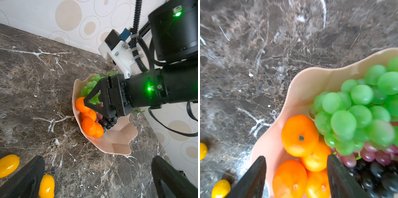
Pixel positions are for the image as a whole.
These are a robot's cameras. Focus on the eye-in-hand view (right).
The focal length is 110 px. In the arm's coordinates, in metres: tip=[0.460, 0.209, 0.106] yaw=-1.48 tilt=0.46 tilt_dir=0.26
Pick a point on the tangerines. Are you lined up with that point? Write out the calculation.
Tangerines: pixel (298, 135)
Spot straight below the gripper: (297, 149)
Gap right in the picture ≈ 0.001 m
Gap up in the picture ≈ 0.013 m
Picture right, in the arm's axes = (cos(yaw), sin(yaw)) = (cos(-1.48), sin(-1.48)) = (0.091, -0.996)
Picture up, in the arm's axes = (-sin(yaw), cos(yaw)) = (0.996, 0.091)
Move = gap right * picture right + gap up * picture up = 0.001 * (0.091, -0.996) + 0.013 * (0.996, 0.091) = (0.013, 0.000) m
Goal = tip + move = (0.460, 0.209) + (0.013, 0.000) = (0.473, 0.209) m
Distance to move = sqrt(0.013^2 + 0.000^2) = 0.013 m
Lined up (within 0.02 m)? 0.013 < 0.02, so yes
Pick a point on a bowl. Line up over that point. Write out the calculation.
Bowl: pixel (303, 80)
Spot straight below the gripper: (297, 149)
Gap right in the picture ≈ 0.006 m
Gap up in the picture ≈ 0.068 m
Picture right, in the arm's axes = (cos(yaw), sin(yaw)) = (cos(-1.48), sin(-1.48)) = (0.091, -0.996)
Picture up, in the arm's axes = (-sin(yaw), cos(yaw)) = (0.996, 0.091)
Move = gap right * picture right + gap up * picture up = 0.006 * (0.091, -0.996) + 0.068 * (0.996, 0.091) = (0.068, 0.000) m
Goal = tip + move = (0.460, 0.209) + (0.068, 0.000) = (0.528, 0.209) m
Distance to move = sqrt(0.068^2 + 0.000^2) = 0.068 m
Lined up before the move (within 0.02 m)? 0.068 >= 0.02, so no
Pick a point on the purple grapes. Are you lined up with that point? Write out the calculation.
Purple grapes: pixel (370, 154)
Spot straight below the gripper: (297, 149)
Gap right in the picture ≈ 0.091 m
Gap up in the picture ≈ -0.018 m
Picture right, in the arm's axes = (cos(yaw), sin(yaw)) = (cos(-1.48), sin(-1.48)) = (0.091, -0.996)
Picture up, in the arm's axes = (-sin(yaw), cos(yaw)) = (0.996, 0.091)
Move = gap right * picture right + gap up * picture up = 0.091 * (0.091, -0.996) + (-0.018) * (0.996, 0.091) = (-0.010, -0.092) m
Goal = tip + move = (0.460, 0.209) + (-0.010, -0.092) = (0.450, 0.117) m
Distance to move = sqrt((-0.010)^2 + (-0.092)^2) = 0.093 m
Lined up (within 0.02 m)? 0.093 >= 0.02, so no
